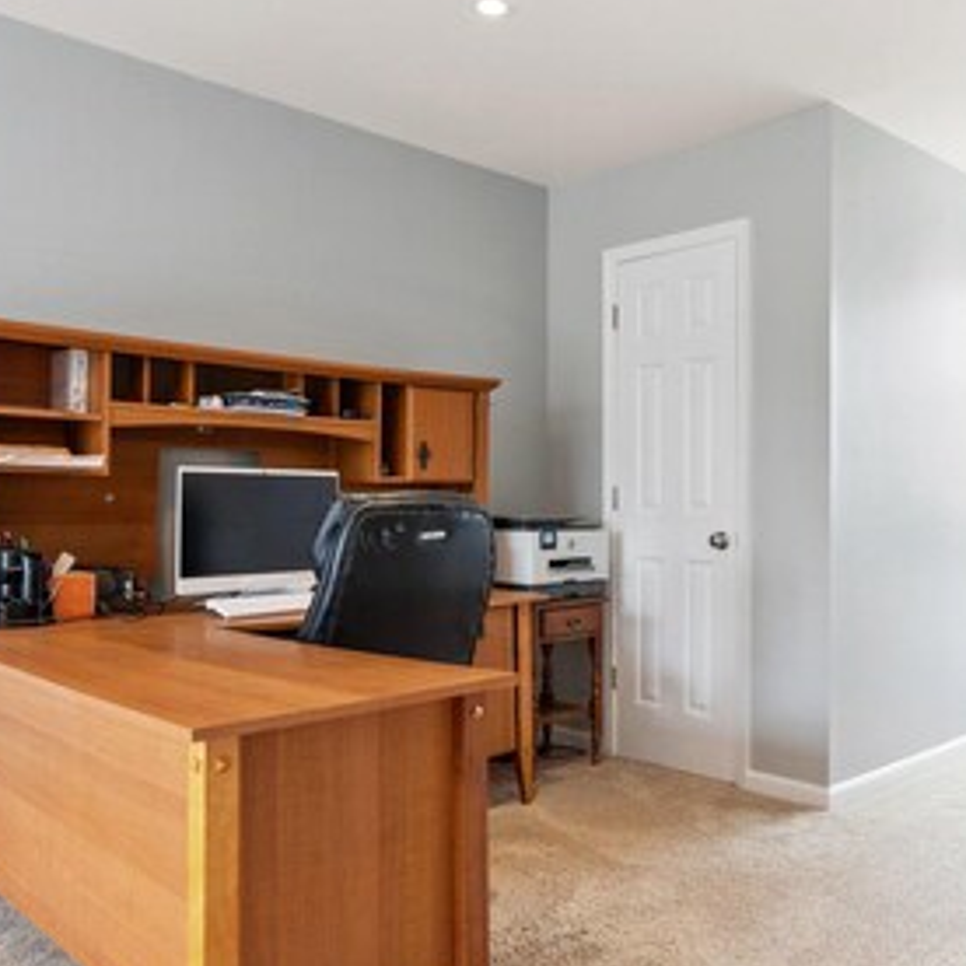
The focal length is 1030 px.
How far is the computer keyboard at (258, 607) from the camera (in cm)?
314.8
